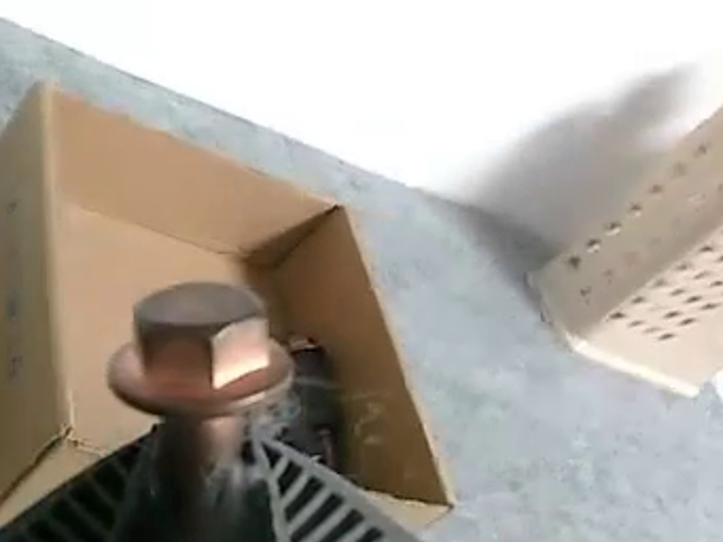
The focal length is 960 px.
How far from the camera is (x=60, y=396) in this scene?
0.810 feet

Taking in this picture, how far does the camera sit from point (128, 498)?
0.363 feet

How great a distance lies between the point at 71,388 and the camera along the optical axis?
0.819ft

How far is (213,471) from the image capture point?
11.1 cm

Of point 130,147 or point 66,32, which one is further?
point 66,32

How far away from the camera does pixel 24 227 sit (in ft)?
0.996

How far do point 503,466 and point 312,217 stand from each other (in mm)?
156

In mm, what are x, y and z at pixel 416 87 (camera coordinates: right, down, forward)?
(30, -104, 559)

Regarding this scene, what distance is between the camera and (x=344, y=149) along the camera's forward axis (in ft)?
1.896

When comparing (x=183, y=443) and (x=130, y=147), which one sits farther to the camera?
(x=130, y=147)

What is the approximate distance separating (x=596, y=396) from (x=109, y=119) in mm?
360

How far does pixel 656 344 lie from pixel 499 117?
0.562 feet

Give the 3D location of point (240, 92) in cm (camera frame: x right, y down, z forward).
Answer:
(-6.6, -9.7, 52.1)

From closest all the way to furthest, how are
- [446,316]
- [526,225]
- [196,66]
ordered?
[196,66] < [446,316] < [526,225]

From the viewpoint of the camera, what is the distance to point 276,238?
0.432 metres

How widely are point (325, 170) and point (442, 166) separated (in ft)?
0.283

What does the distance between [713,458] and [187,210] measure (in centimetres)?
41.1

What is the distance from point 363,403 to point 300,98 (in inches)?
8.65

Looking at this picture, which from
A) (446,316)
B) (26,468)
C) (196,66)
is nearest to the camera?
(26,468)

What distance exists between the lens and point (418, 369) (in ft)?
1.590

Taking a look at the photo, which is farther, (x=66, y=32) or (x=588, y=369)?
(x=588, y=369)

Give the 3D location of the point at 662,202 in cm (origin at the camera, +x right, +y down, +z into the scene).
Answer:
(17.1, -3.9, 58.2)

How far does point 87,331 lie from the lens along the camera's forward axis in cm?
34.2
